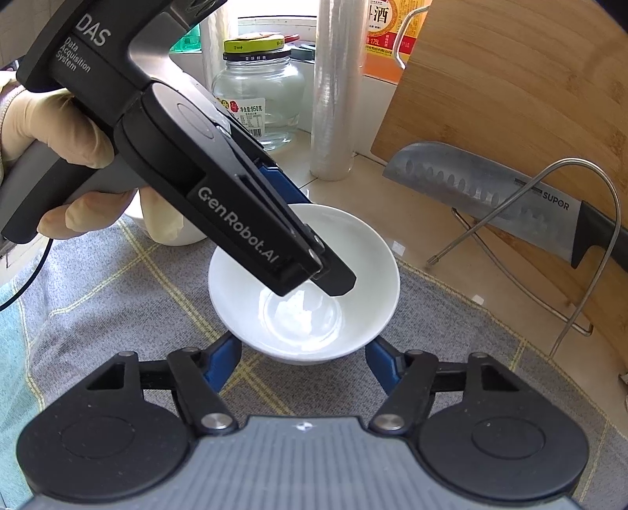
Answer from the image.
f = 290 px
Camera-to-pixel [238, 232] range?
I'd estimate 86 millimeters.

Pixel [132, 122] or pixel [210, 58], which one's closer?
Pixel [132, 122] is in front.

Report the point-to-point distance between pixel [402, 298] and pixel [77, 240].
It comes to 326 millimeters.

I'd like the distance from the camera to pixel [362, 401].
Somewhere near 168 millimeters.

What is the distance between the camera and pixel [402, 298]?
About 214 millimeters from the camera.

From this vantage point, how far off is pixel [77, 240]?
245 millimeters from the camera.

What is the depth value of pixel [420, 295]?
Roughly 217 millimeters from the viewpoint.

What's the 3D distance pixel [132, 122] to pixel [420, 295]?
Around 217 millimeters.

